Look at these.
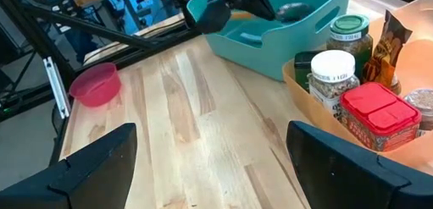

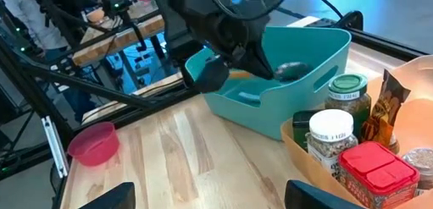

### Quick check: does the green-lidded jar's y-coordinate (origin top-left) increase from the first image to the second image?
yes

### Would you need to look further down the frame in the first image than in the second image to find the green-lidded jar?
no

